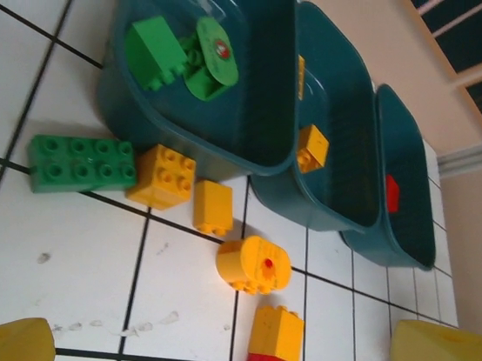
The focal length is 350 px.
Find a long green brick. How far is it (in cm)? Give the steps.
Position in the image: (82, 163)
Edge pixels: (29, 163), (135, 163)
Apparent size = 135 - 29 = 106 px
True size ≈ 6.5 cm
Depth = focal length · true size / apparent size = 350 · 6.5 / 106 = 21.5 cm
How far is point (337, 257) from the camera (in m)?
0.42
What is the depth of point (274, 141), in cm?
30.1
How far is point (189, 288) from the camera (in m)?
0.27
